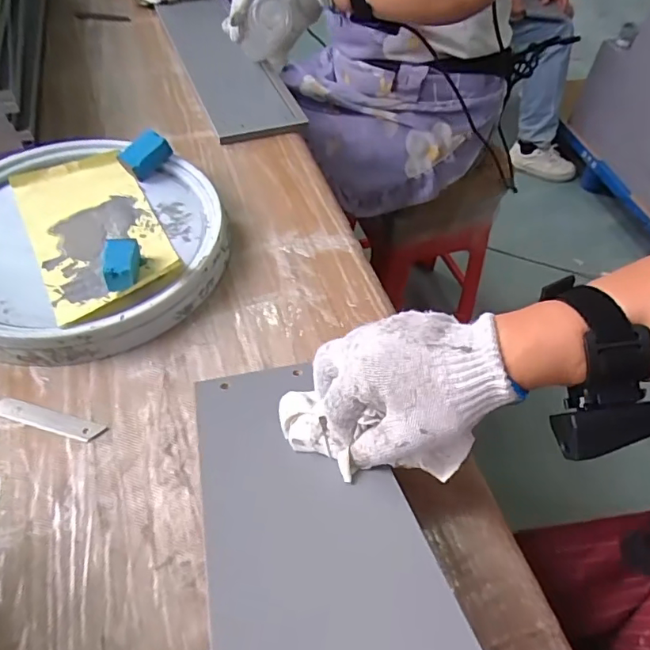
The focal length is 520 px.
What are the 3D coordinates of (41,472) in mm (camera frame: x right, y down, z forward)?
(-227, 118, 422)

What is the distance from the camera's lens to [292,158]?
69.7 cm

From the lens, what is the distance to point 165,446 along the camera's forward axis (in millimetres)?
439

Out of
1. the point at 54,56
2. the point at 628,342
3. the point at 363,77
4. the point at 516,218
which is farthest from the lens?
the point at 516,218

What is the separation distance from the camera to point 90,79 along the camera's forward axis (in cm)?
82.1

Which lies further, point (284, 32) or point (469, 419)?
point (284, 32)

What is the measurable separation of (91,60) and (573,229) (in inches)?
68.88

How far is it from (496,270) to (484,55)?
105.6 centimetres

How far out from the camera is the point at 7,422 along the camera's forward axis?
0.447 meters

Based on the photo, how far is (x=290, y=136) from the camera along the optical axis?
28.77 inches

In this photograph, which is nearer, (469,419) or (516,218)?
(469,419)

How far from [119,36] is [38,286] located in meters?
0.610

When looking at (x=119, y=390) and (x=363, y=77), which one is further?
(x=363, y=77)

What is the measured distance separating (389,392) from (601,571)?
29.8 centimetres

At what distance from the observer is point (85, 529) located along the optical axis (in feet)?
1.296

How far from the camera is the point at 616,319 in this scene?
11.38 inches

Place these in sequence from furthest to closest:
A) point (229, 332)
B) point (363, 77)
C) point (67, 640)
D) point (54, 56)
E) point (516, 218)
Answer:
point (516, 218), point (363, 77), point (54, 56), point (229, 332), point (67, 640)

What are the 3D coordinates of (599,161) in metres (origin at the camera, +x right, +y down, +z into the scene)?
(1.057, -0.627, 1.969)

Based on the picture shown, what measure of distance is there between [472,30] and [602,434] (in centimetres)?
72.2

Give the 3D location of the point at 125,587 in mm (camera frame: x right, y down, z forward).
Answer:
(-141, 186, 371)

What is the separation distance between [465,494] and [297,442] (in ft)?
0.481

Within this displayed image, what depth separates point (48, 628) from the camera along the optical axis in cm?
35.4

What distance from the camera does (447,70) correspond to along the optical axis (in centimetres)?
87.4
